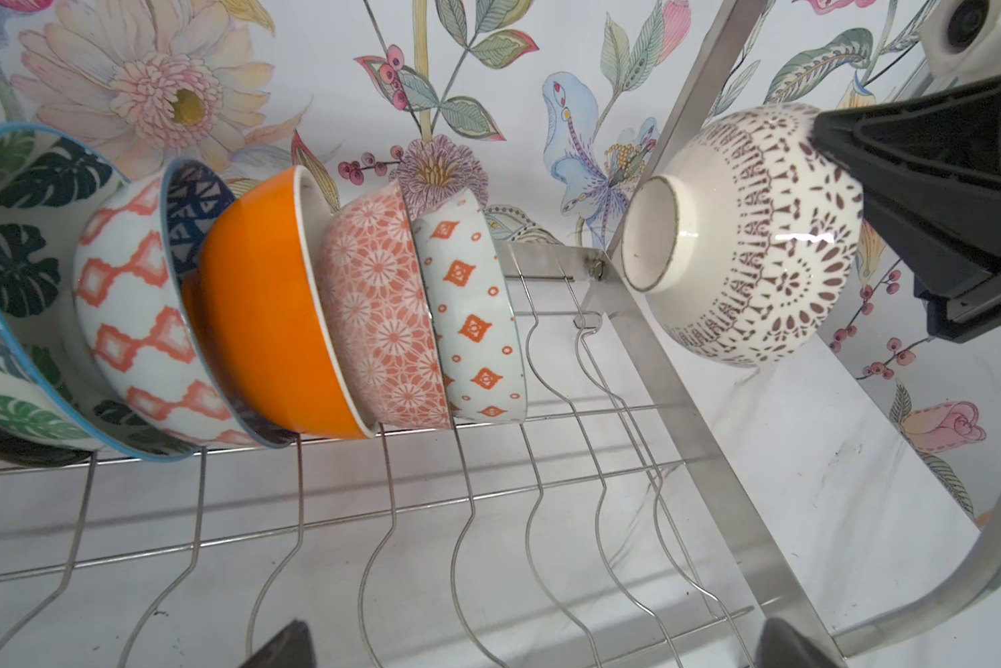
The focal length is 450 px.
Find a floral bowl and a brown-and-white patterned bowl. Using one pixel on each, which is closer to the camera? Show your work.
Floral bowl: pixel (144, 236), depth ≈ 14.5 cm
Brown-and-white patterned bowl: pixel (742, 227), depth ≈ 17.4 cm
Depths: 14.5 < 17.4
Closer: floral bowl
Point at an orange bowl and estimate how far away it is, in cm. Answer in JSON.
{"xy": [256, 303], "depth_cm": 16.2}
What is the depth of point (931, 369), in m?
0.485
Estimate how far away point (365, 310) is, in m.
0.177
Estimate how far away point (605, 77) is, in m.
0.389
